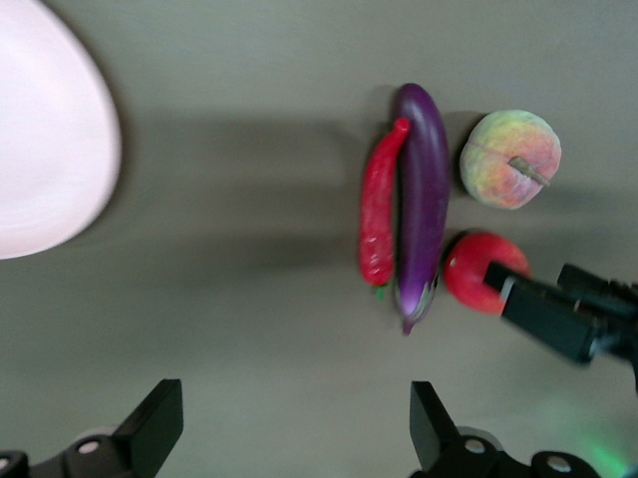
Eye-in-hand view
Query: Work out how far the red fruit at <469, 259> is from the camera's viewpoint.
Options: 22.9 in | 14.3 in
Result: 14.3 in
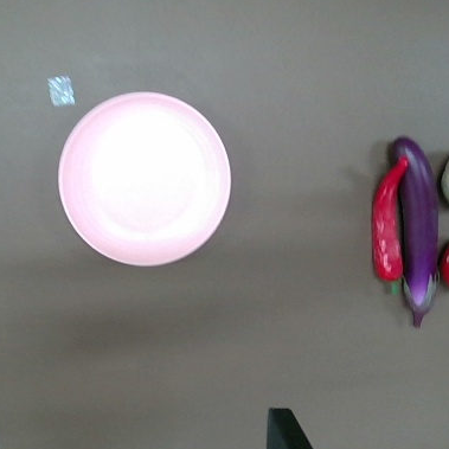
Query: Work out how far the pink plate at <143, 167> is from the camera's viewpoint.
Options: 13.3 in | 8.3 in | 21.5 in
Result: 21.5 in
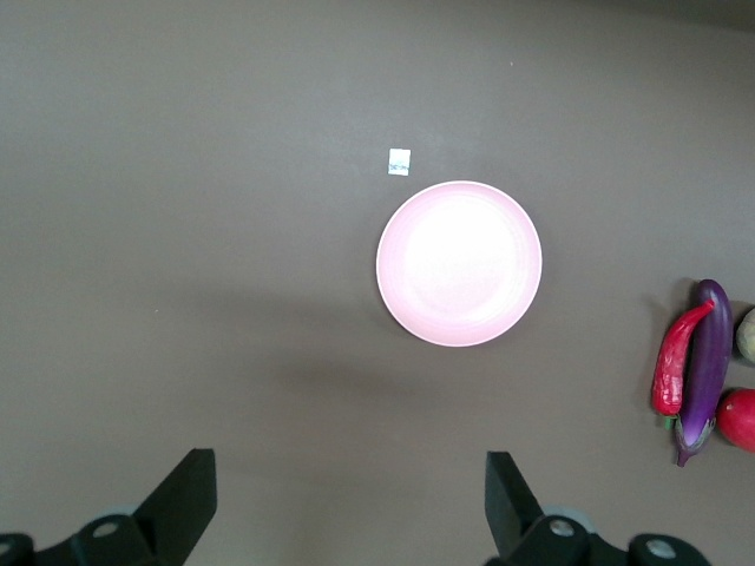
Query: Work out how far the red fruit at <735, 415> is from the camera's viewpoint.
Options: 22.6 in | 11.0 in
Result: 22.6 in
